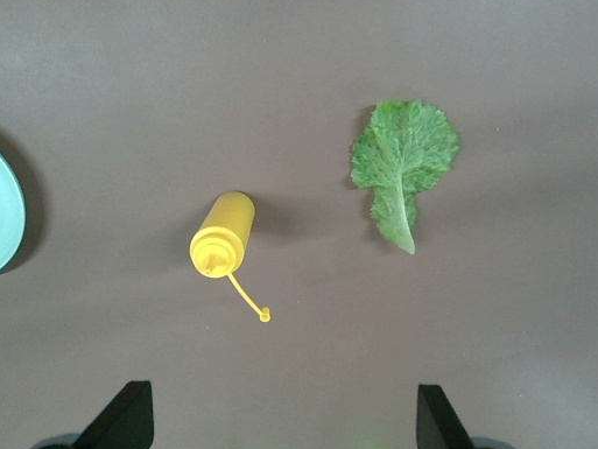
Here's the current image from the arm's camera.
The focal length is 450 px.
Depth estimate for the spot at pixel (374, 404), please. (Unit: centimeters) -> 62.9 centimeters
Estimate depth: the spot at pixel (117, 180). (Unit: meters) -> 0.520 meters
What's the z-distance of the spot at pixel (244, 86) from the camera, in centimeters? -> 48.9 centimeters
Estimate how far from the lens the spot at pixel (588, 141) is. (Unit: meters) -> 0.513 meters
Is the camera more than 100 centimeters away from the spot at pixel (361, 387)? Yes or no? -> no
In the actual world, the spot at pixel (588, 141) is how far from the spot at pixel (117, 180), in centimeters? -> 54.8 centimeters
